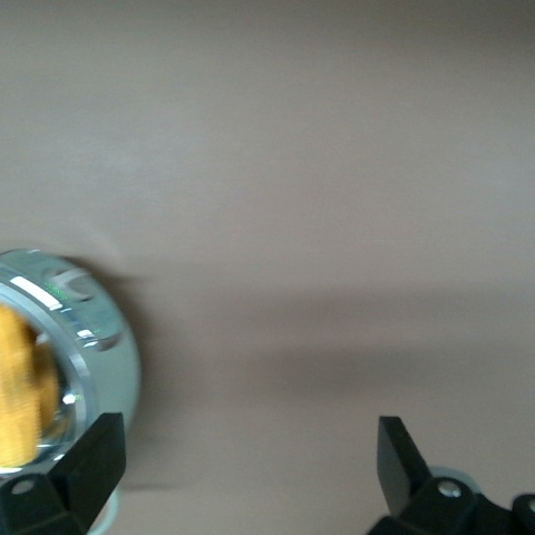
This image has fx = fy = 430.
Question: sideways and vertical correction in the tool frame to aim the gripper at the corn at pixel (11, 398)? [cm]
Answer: It's 22.1 centimeters to the left and 7.5 centimeters down in the gripper's frame.

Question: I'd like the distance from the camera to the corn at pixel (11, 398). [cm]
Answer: It's 36.8 centimeters away.

